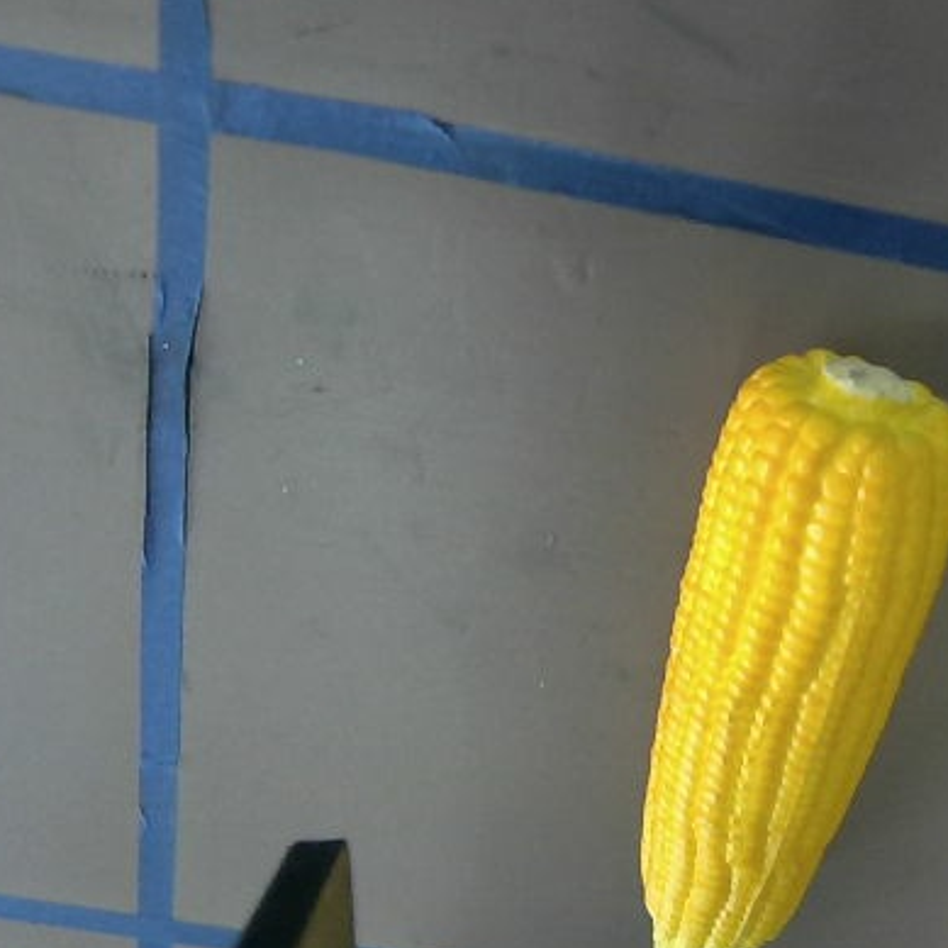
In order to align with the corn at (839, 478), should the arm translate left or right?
Right
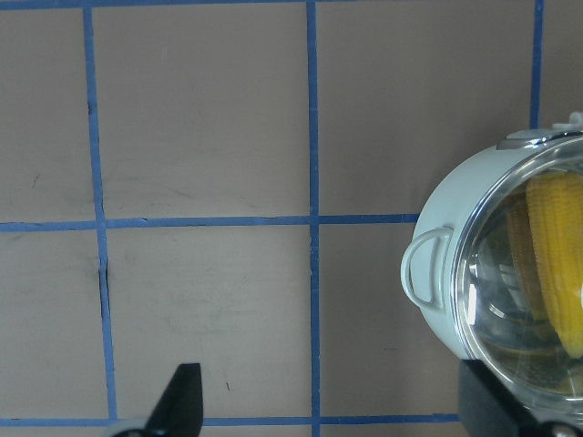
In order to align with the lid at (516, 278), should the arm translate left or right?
Right
